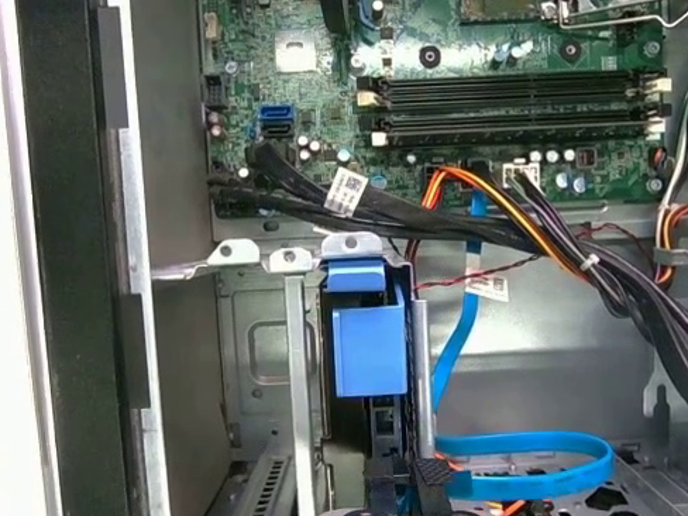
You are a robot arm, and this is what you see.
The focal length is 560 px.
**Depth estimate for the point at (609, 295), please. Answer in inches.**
9.4 in

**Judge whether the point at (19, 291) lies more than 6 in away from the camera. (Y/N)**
Y

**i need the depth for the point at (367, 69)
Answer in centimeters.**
29.8 cm

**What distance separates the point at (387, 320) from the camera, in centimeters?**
16.3 cm

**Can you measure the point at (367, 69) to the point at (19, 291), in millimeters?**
236 mm

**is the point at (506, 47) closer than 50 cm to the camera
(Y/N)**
Y

